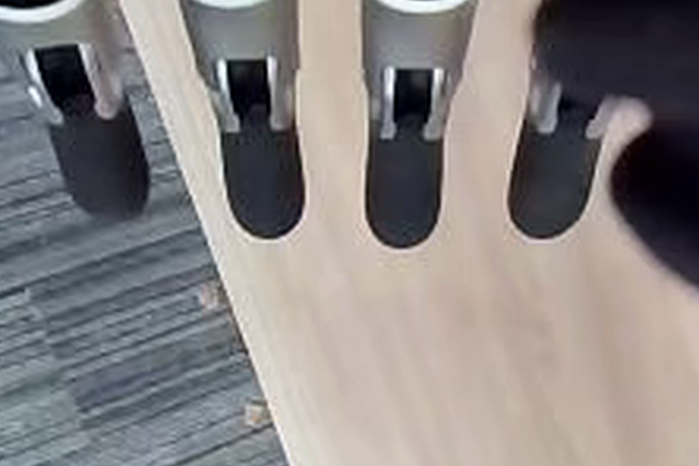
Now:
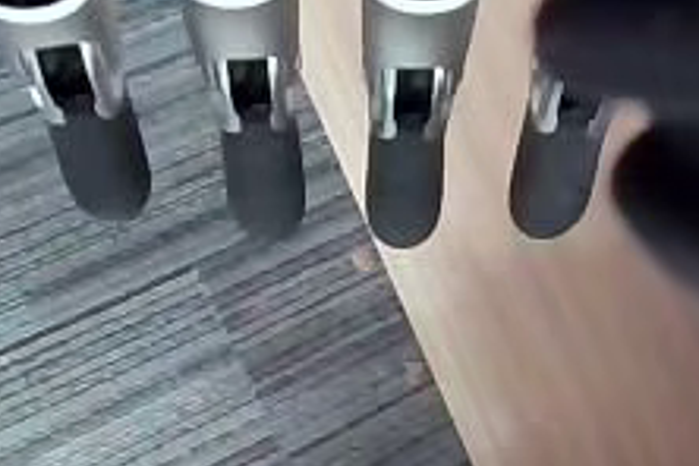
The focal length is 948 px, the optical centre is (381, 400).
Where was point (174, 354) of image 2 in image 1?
out of view
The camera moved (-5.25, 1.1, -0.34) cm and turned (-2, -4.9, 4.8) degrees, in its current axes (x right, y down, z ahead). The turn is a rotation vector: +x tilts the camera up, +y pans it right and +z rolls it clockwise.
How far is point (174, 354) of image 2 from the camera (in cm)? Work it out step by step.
In image 1: out of view, so can't triangulate
Depth by eye ≈ 57.6 cm
